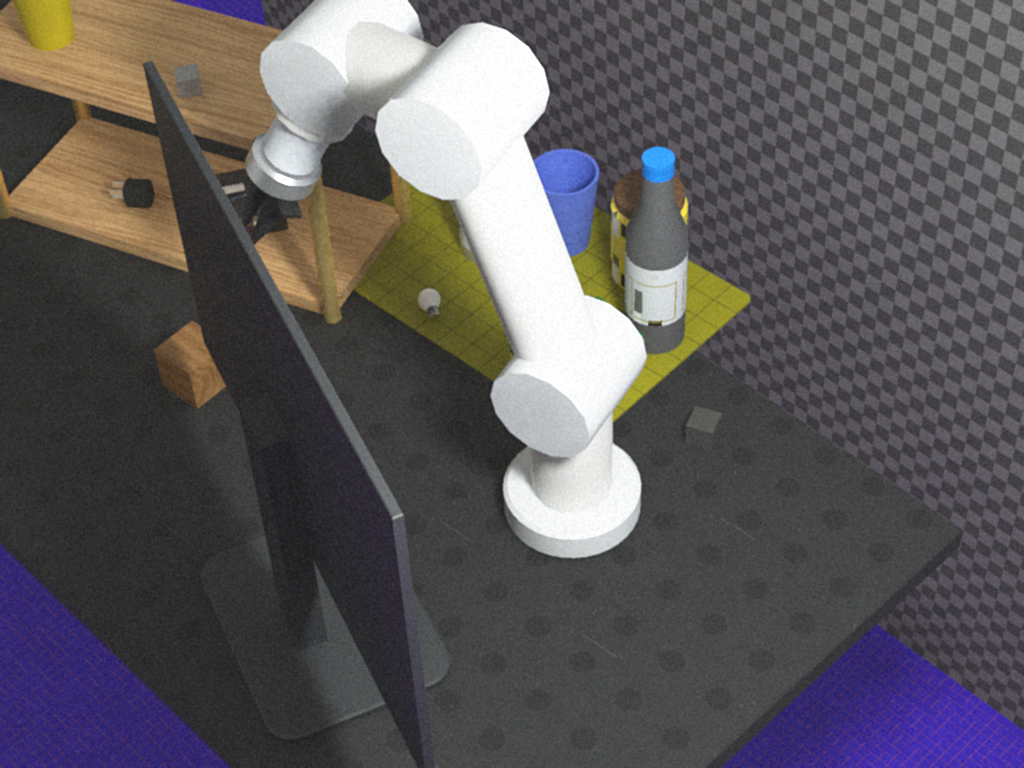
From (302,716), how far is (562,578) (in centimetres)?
26.8

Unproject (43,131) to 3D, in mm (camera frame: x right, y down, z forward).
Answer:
(-531, -286, 2246)

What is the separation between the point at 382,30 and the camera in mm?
1611

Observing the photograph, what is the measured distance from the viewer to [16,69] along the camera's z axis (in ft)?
6.470

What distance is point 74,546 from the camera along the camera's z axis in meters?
1.837

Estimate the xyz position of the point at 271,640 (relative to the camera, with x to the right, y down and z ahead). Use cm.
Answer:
(-21.2, 22.6, 174.4)

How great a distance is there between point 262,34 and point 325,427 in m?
0.725

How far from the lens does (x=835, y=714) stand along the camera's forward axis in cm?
259.9

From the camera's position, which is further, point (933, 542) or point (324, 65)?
point (933, 542)

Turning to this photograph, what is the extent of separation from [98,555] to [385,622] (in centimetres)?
48.8

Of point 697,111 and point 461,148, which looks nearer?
point 461,148

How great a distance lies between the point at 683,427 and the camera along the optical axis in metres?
1.908

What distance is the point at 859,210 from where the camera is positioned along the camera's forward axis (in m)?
2.242

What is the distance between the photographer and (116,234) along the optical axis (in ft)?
6.889

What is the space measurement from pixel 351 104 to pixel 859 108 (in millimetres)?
734

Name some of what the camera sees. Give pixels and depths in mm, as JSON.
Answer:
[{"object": "bottle", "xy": [657, 257], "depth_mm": 1875}]

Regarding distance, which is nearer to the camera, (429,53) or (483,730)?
(429,53)

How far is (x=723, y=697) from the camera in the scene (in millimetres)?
1698
